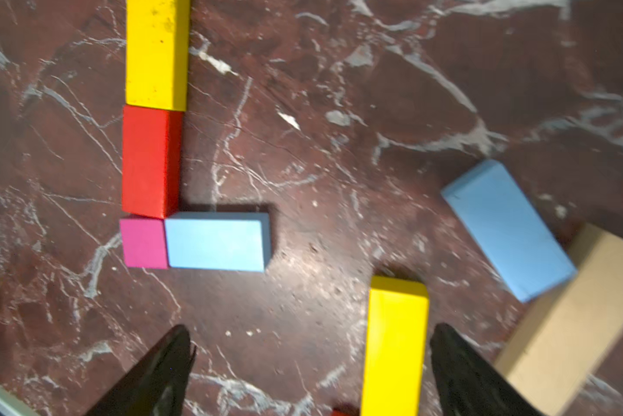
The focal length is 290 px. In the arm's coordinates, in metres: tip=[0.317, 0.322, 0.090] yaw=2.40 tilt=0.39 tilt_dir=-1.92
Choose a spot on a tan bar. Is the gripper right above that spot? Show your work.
Tan bar: pixel (574, 322)
Going straight down, the gripper lands at: (332, 249)
Offset right in the picture ~ 0.118 m
Offset up in the picture ~ -0.021 m
Picture right, in the arm's axes = (cos(yaw), sin(yaw)) = (cos(2.40), sin(2.40)) = (-0.737, 0.675)
Picture up, in the arm's axes = (-sin(yaw), cos(yaw)) = (-0.675, -0.737)
Move = offset right * picture right + offset up * picture up = 0.118 * (-0.737, 0.675) + (-0.021) * (-0.675, -0.737) = (-0.073, 0.095) m
Goal = tip + move = (0.317, 0.322) + (-0.073, 0.095) = (0.244, 0.417) m
Length of the move = sqrt((-0.073)**2 + 0.095**2) = 0.120 m
Lined up (within 0.02 m)? 0.120 >= 0.02, so no
